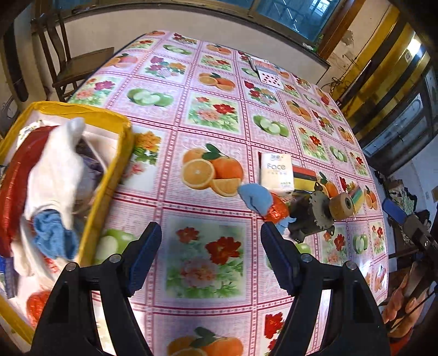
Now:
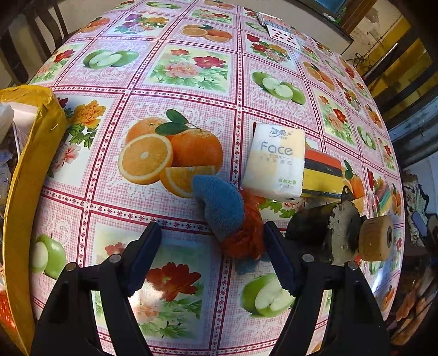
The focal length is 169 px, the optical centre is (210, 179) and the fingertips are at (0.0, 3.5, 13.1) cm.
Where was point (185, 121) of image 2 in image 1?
[218, 151]
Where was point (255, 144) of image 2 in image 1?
[263, 165]
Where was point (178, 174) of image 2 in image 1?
[220, 183]
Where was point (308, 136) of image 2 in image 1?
[292, 158]
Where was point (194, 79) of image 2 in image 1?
[218, 123]
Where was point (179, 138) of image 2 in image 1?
[217, 162]
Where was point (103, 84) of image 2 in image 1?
[153, 119]
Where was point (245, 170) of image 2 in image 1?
[258, 180]
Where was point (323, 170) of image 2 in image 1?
[304, 178]
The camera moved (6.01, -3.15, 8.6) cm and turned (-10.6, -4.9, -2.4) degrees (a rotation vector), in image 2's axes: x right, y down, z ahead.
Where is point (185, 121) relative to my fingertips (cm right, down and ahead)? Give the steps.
In image 1: (218, 151)
Lens distortion: small
Corrected for the turn = (218, 151) rotated by (10.6, 4.9, 2.4) degrees = (235, 118)
Shift in x = 235 - 185 = 50 px
Pixels from centre = 235 - 210 = 25 px
Depth = (focal length * move right - pixels from centre * move ahead) / shift = (169 * 6.01 - 25 * 8.6) / 50 = (1015.69 - 215) / 50 = 800.69 / 50 = 16.0 cm
Right of the camera: about -2.5 cm
Down from the camera: about -5.9 cm
From the fingertips = (right, down, depth) - fingertips = (-2.5, -5.9, 16.0) - (0.0, 3.5, 13.1) = (-2.5, -9.4, 2.9) cm
Between the fingers? no
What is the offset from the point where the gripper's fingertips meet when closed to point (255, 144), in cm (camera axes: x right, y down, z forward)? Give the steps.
In image 1: (263, 165)
Lens distortion: small
Corrected for the turn = (263, 165) rotated by (10.6, 4.9, 2.4) degrees = (283, 134)
Shift in x = 283 - 255 = 28 px
Pixels from centre = 283 - 210 = 73 px
Depth = (focal length * move right - pixels from centre * move ahead) / shift = (169 * 6.01 - 73 * 8.6) / 28 = (1015.69 - 627.8) / 28 = 387.89 / 28 = 13.9 cm
Right of the camera = (x - centre x) * depth / focal length = (255 - 210) * 13.9 / 169 = 3.7 cm
Down from the camera = (y - centre y) * depth / focal length = (144 - 179) * 13.9 / 169 = -2.9 cm
From the fingertips = (right, down, depth) - fingertips = (3.7, -2.9, 13.9) - (0.0, 3.5, 13.1) = (3.7, -6.4, 0.8) cm
Between the fingers? no
